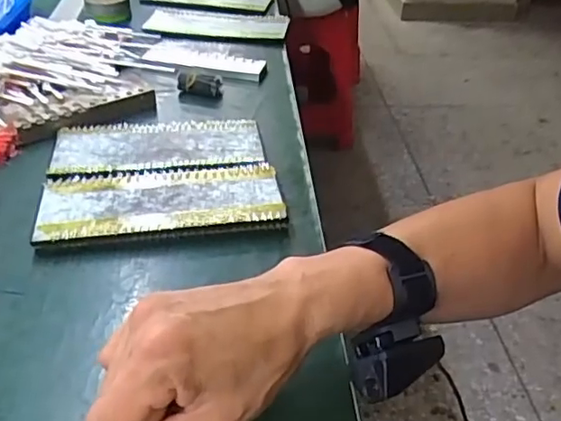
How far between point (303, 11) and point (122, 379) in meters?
1.549

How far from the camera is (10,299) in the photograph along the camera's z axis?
0.427 meters

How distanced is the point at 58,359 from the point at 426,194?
1.609 metres

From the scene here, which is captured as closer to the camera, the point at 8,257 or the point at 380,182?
the point at 8,257

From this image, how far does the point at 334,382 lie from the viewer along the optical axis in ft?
1.182

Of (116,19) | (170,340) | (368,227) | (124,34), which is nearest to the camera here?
(170,340)

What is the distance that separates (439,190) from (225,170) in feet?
4.817

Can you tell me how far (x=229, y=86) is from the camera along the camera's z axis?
700 mm

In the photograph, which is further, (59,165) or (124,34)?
(124,34)

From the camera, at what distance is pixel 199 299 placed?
1.019 feet

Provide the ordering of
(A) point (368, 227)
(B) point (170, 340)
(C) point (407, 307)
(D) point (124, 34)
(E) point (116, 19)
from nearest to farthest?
(B) point (170, 340) < (C) point (407, 307) < (D) point (124, 34) < (E) point (116, 19) < (A) point (368, 227)

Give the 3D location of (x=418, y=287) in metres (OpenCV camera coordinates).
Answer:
(0.085, 0.048, 0.355)

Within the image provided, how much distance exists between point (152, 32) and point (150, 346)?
61.9cm

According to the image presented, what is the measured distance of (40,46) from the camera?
0.685 metres

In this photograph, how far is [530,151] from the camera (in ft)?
7.179

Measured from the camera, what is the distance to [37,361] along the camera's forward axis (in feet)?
1.258

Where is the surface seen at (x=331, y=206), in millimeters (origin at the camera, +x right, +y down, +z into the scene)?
(157, -11, 1775)

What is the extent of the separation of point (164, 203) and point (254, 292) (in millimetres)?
203

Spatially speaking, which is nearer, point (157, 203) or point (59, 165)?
point (157, 203)

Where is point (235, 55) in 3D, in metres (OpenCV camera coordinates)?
(-0.056, -0.198, 0.759)

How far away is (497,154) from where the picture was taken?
212.0 cm

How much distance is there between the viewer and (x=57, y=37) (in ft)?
2.325

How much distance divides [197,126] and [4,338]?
30.0 cm
